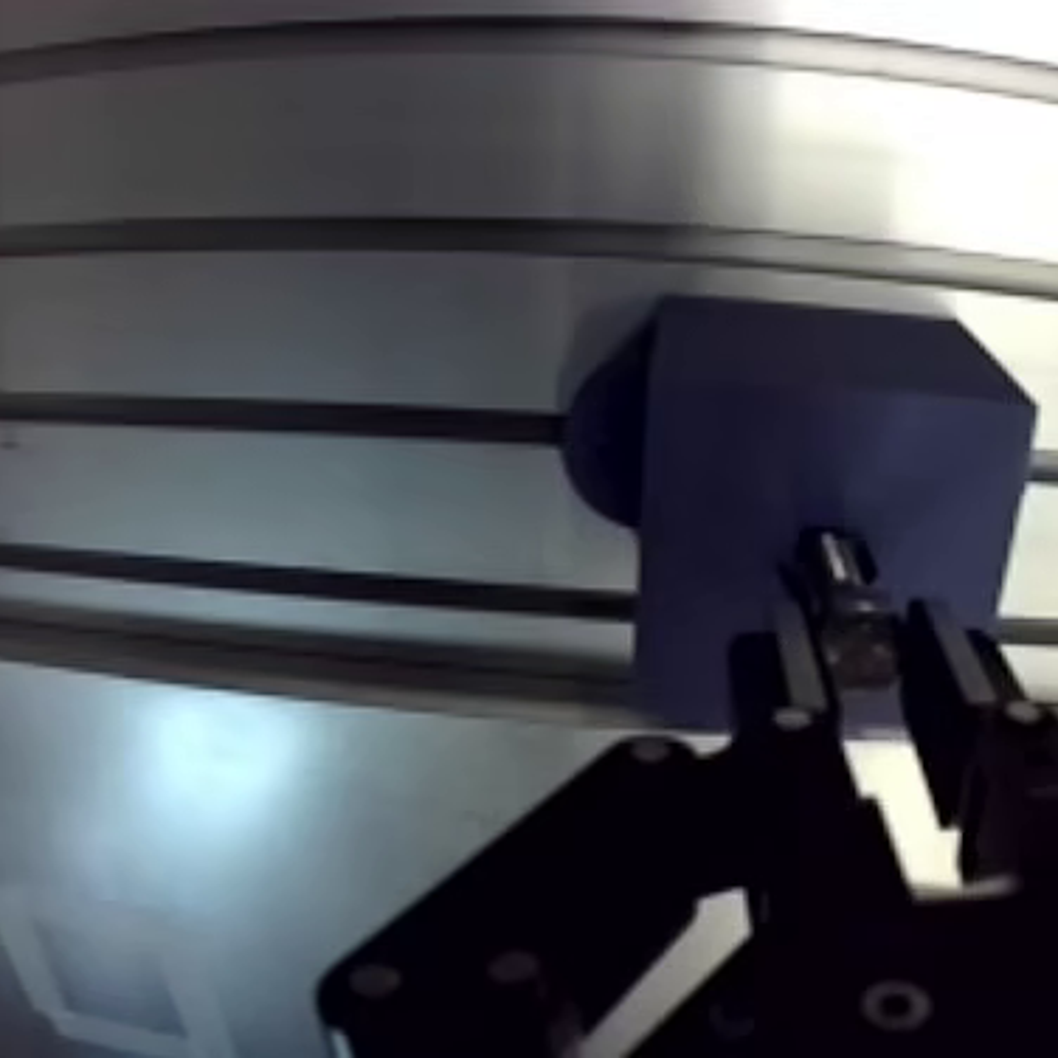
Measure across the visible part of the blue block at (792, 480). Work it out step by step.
Actual size ~ 8.1 cm
Endpoints: (635, 531), (1032, 404)
Size in the image = sqrt((1032 - 635)**2 + (531 - 404)**2) = 417 px
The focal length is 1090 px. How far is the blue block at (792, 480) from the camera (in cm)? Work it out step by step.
Depth = focal length * actual size / size in the image = 1090 * 8.1 / 417 = 21.2 cm
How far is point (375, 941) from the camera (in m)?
0.10
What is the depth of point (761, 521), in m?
0.21
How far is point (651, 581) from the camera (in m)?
0.21
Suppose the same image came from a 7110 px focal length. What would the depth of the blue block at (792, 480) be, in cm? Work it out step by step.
Depth = focal length * actual size / size in the image = 7110 * 8.1 / 417 = 138.1 cm
